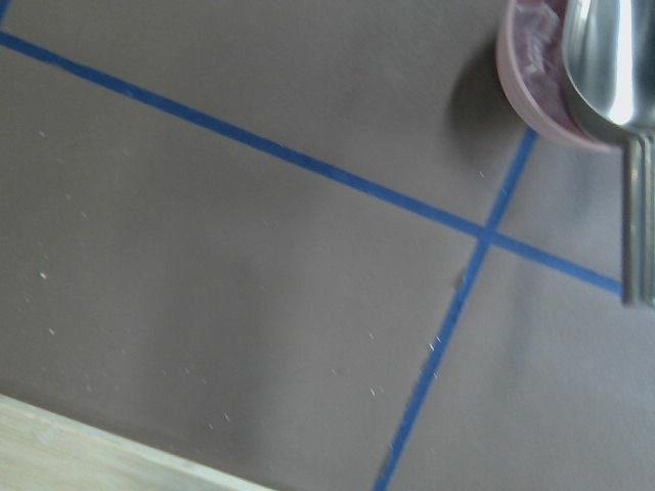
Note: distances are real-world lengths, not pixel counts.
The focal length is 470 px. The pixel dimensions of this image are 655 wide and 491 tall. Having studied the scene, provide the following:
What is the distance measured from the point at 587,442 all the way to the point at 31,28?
0.52 metres

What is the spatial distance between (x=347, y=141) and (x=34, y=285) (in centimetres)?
25.6

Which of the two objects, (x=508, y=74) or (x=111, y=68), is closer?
(x=508, y=74)

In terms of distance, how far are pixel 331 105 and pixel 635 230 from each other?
0.697ft

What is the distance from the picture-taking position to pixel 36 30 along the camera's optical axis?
0.34m

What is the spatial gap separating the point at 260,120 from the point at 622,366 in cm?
33.3

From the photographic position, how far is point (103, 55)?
0.35 m

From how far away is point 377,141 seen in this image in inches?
13.88

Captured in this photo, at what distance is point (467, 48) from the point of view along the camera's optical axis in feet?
1.16

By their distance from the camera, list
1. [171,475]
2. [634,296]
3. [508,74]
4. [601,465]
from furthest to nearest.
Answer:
[601,465] > [171,475] > [508,74] > [634,296]

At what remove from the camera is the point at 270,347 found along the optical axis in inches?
13.96

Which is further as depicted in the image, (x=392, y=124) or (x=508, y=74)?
(x=392, y=124)

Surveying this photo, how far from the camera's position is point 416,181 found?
1.161ft

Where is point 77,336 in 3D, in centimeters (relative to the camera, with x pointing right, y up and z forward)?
(-18.7, -6.9, 35.2)

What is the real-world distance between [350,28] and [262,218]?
0.15 meters

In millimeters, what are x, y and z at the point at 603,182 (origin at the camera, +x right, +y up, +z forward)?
(207, 46, 357)

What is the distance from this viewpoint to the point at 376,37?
35.1cm

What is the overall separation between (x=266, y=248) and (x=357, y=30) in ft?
0.57

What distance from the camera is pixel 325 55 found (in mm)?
350

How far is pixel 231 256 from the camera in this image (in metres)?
0.35

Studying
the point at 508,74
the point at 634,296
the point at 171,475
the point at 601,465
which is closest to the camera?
the point at 634,296

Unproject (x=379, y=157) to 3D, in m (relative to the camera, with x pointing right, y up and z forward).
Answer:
(0.038, 0.065, 0.353)

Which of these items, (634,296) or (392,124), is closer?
(634,296)
